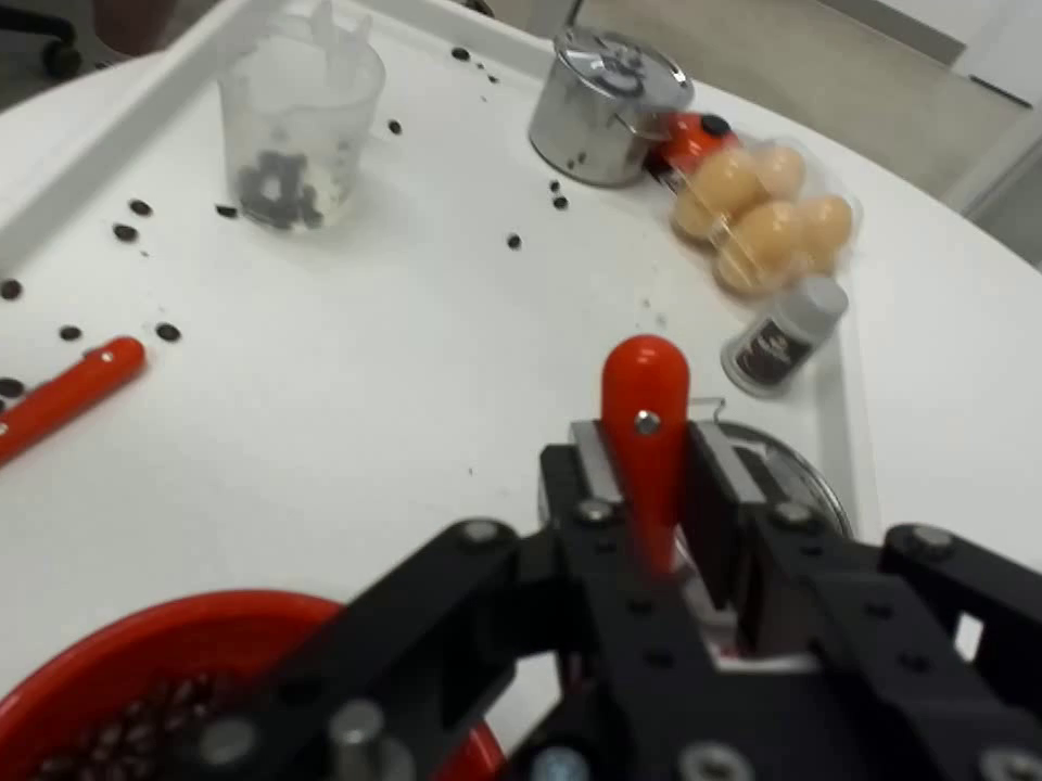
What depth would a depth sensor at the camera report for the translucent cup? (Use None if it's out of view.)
36.7 centimeters

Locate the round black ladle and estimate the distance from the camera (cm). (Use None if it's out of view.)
None

